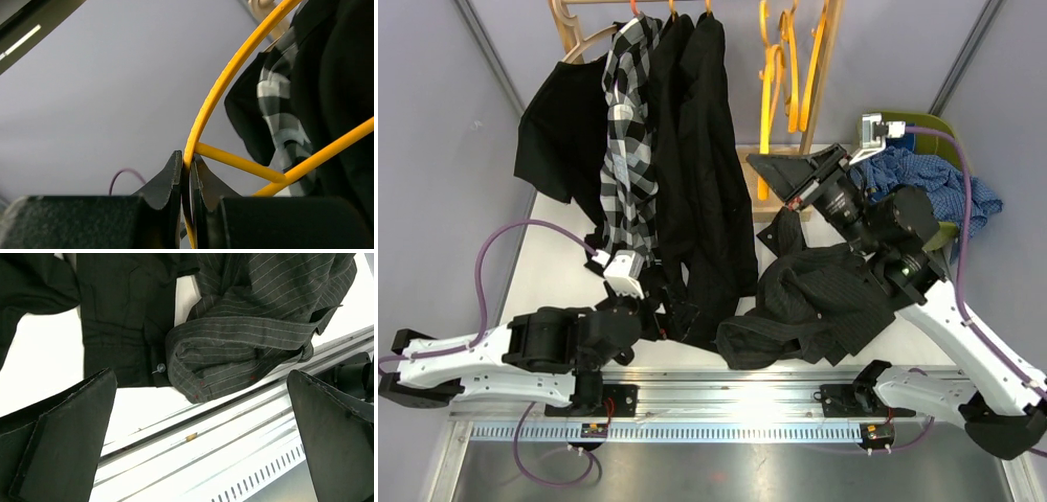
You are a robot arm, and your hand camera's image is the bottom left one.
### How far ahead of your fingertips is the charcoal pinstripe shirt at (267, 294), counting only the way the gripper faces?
Roughly 200 mm ahead of the tips.

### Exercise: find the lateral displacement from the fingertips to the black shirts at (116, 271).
Estimate: 108 mm to the left.

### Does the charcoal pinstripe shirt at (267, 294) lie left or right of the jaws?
I'd say right.

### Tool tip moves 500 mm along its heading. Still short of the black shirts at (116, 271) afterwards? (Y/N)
N

